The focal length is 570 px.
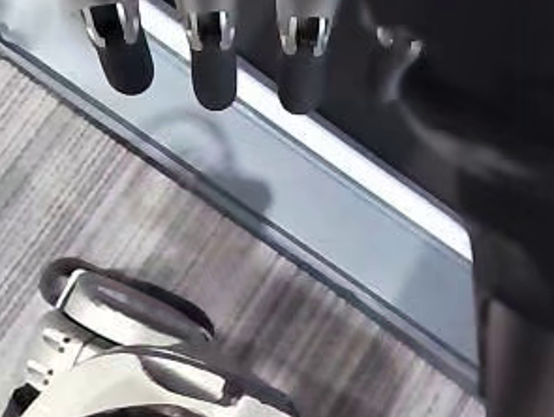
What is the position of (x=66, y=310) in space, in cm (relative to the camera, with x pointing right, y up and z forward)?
(-20.4, -10.0, 55.3)

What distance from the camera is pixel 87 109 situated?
0.494 metres

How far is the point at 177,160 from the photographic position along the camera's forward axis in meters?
0.494

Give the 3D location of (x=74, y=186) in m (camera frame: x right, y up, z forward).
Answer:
(-0.213, 0.022, 0.604)

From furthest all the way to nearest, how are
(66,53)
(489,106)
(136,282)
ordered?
(136,282) > (66,53) > (489,106)

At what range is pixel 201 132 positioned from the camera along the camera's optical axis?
0.497m

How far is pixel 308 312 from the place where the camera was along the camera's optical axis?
0.622 m

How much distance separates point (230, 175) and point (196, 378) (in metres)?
0.341

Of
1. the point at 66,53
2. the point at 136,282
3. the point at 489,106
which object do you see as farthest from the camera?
the point at 136,282

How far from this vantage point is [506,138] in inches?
2.55

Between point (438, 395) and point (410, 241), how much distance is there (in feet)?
0.750

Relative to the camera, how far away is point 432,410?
2.058ft

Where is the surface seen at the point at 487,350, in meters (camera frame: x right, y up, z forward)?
(0.033, -0.022, 0.088)

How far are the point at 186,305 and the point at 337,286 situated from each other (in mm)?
180

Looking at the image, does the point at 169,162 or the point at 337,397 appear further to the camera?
the point at 337,397

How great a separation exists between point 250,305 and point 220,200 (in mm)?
165

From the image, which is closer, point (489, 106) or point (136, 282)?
point (489, 106)

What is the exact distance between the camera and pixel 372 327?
63.1 centimetres

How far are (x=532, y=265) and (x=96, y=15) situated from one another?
12.3 centimetres

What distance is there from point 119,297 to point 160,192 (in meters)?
0.125

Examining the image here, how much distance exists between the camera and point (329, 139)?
19.80 inches

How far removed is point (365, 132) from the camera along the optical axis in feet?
1.654

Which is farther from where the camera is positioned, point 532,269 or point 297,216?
point 297,216
